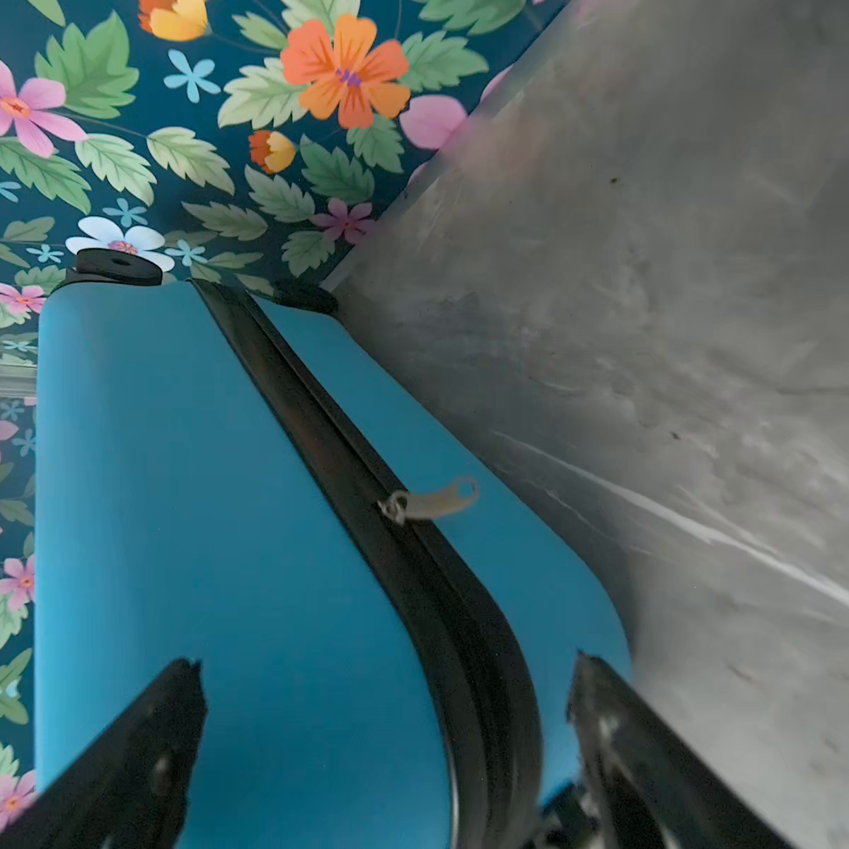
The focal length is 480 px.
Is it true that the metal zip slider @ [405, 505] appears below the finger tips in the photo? No
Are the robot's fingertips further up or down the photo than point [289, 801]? Up
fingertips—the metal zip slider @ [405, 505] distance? Approx. 0.083 m
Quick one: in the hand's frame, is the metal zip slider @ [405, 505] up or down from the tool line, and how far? Down: 0.021 m
